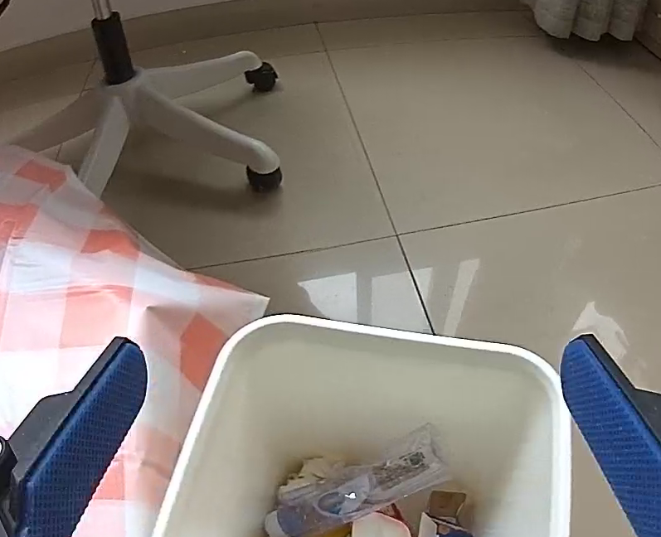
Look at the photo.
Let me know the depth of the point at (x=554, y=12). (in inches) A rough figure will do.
Around 41 inches.
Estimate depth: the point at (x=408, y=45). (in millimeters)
Around 1128 millimeters.
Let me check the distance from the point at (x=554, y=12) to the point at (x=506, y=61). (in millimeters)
Around 187 millimeters.
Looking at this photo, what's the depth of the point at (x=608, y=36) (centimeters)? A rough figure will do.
Around 117 centimeters.
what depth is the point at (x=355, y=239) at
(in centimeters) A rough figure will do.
Around 75 centimeters.
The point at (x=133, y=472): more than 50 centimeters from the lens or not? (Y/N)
N.
